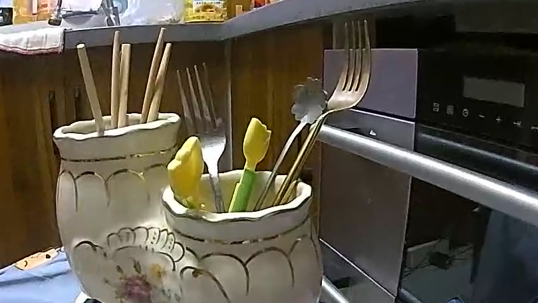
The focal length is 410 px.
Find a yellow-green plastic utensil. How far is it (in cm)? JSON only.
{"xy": [186, 166], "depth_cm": 17.6}
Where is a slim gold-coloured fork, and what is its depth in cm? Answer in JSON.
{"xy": [352, 82], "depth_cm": 24.1}
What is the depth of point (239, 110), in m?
0.951
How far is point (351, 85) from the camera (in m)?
0.241
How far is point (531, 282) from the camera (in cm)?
29.7
